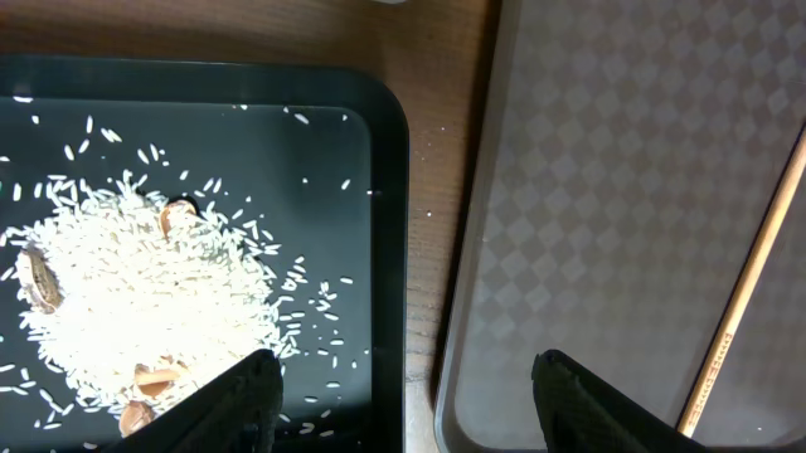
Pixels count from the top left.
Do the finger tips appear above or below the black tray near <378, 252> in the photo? Below
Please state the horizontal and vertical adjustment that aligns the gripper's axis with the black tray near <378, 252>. 0.013 meters to the left and 0.025 meters down
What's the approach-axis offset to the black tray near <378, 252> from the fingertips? Approx. 0.100 meters
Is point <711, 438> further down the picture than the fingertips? Yes
